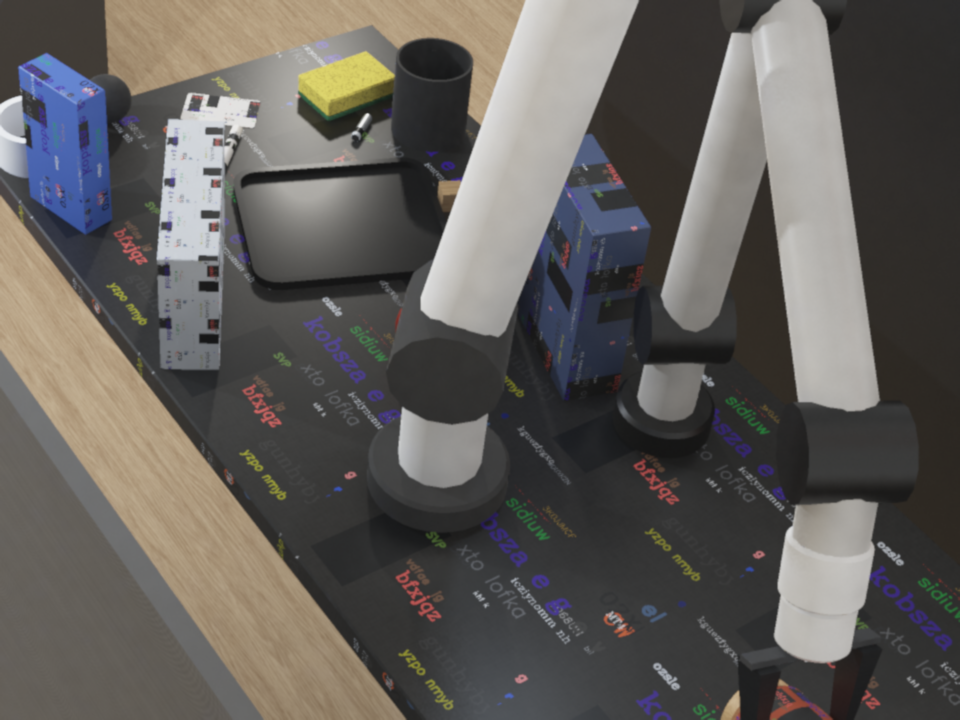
Prompt: Looking at this photo, is the battery at (361, 127) farther from the camera than the box at (586, 278)? Return a boolean.
Response: True

Prompt: What is the true 3D distance from the battery at (361, 127) to the sponge at (346, 86)?
Response: 0.06 metres

Prompt: Tell me how far it is between the box at (586, 278) and the card at (221, 110).
Response: 0.62 metres

Prompt: Tell me the distance from the viewpoint to the card at (221, 110).
Response: 2.13 metres

Prompt: Tell me how far into the scene the sponge at (346, 86) sits, measured from the camera.
Response: 2.14 metres

Prompt: Tell me if the point at (606, 111) is farther away than the point at (494, 148). Return a boolean.
Response: True

Prompt: In this picture, how far from the camera is the point at (770, 295)?
Response: 2.34 metres

